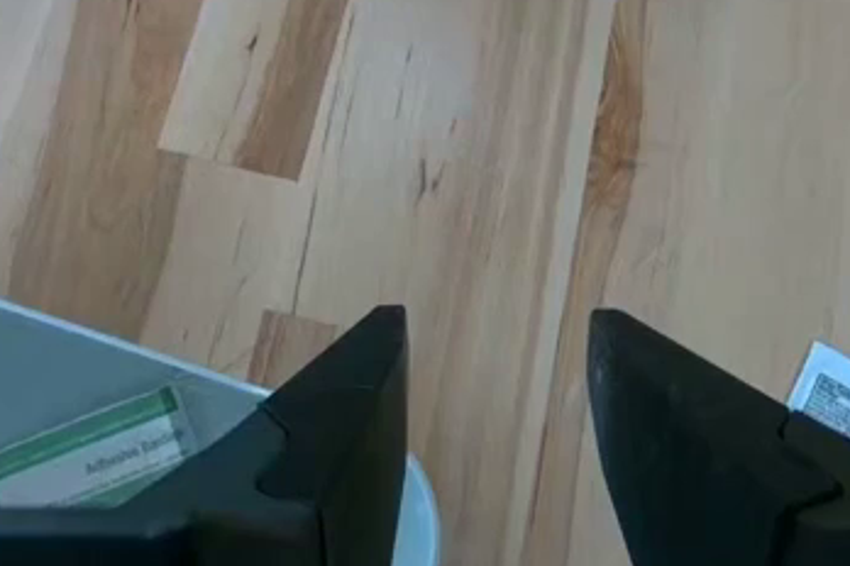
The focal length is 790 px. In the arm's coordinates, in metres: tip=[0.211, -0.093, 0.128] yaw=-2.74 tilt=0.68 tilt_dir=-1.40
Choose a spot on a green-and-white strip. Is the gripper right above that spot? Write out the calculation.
Green-and-white strip: at (81, 464)
Where the gripper would land: (397, 410)
Error right in the picture ~ -0.086 m
Error up in the picture ~ -0.015 m
Picture right, in the arm's axes = (cos(yaw), sin(yaw)) = (cos(-2.74), sin(-2.74)) = (-0.920, -0.391)
Picture up, in the arm's axes = (-sin(yaw), cos(yaw)) = (0.391, -0.920)
Move = error right * picture right + error up * picture up = -0.086 * (-0.920, -0.391) + (-0.015) * (0.391, -0.920) = (0.073, 0.047) m
Target = tip + move = (0.211, -0.093) + (0.073, 0.047) = (0.284, -0.046) m
Length of the move = sqrt(0.073**2 + 0.047**2) = 0.087 m
Lined up (within 0.02 m)? 0.087 >= 0.02, so no
